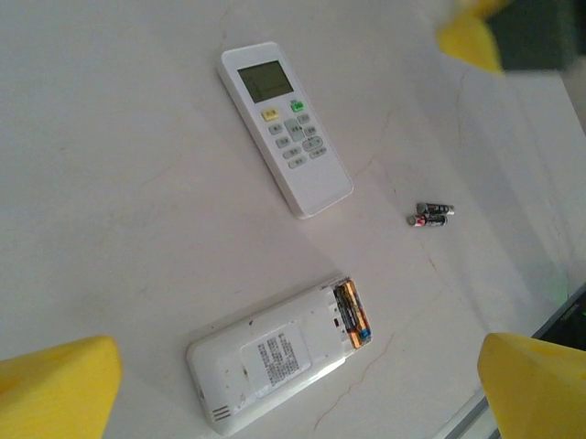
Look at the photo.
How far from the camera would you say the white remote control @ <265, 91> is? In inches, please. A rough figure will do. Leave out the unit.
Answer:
10
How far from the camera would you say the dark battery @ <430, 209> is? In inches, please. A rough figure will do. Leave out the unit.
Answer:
13
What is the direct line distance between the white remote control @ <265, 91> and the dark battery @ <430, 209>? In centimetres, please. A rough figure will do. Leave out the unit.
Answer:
18
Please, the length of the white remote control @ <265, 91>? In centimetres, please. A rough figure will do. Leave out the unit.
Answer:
13
